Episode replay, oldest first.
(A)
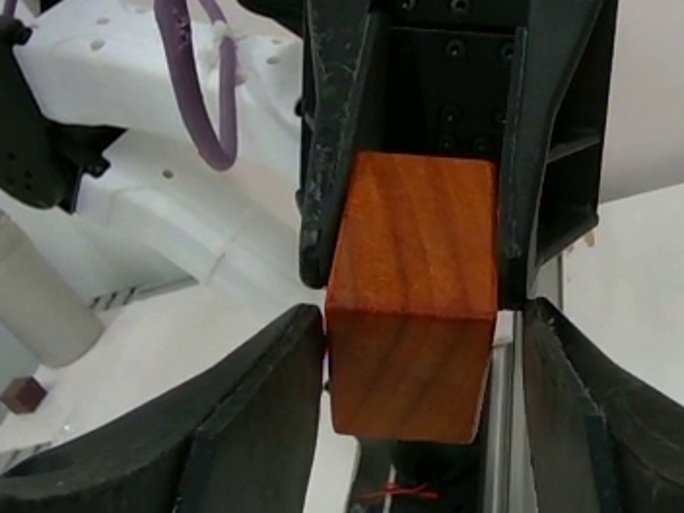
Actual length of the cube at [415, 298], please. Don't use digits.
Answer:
six centimetres
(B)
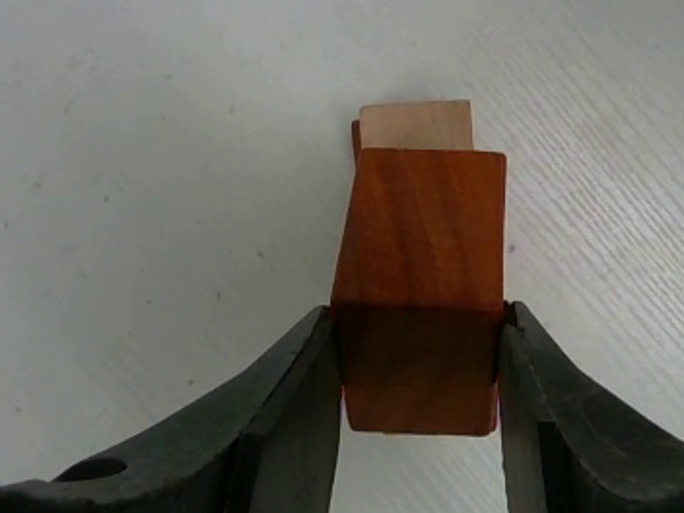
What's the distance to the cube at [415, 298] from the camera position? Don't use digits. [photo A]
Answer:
fourteen centimetres
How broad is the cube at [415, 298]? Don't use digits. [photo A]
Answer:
three centimetres
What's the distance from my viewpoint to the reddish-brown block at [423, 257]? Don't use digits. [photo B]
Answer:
fourteen centimetres
